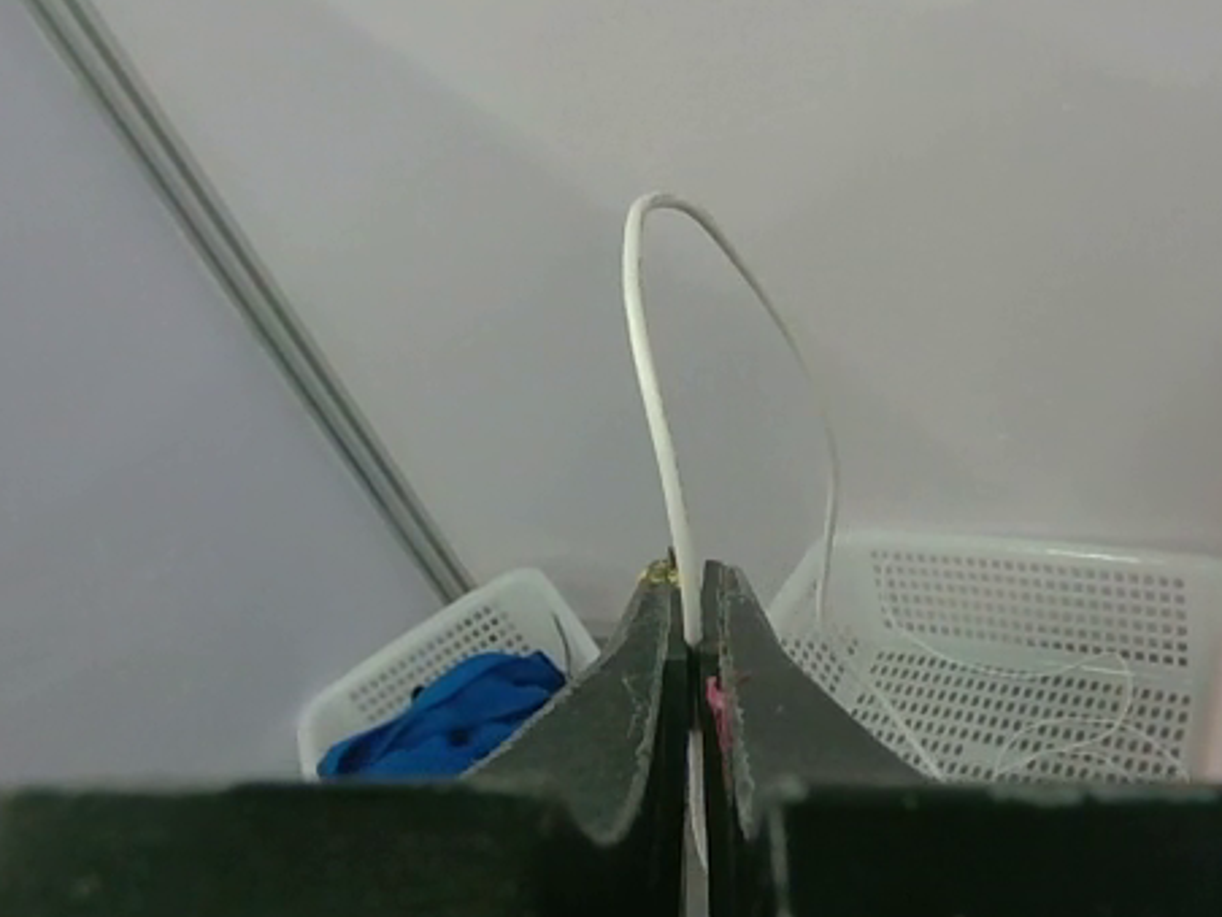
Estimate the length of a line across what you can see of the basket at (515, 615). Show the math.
Real span ≈ 27.2 cm
Edge pixels: (299, 719), (571, 612)
Apparent span = √((571 − 299)² + (719 − 612)²) = 292 px
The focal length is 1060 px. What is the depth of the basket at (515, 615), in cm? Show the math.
Depth = focal length × real span / apparent span = 1060 × 27.2 / 292 = 98.7 cm
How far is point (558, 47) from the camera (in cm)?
70.4
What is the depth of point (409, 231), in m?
0.854
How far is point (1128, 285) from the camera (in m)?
0.677
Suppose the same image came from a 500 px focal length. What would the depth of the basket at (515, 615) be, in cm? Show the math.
Depth = focal length × real span / apparent span = 500 × 27.2 / 292 = 46.6 cm
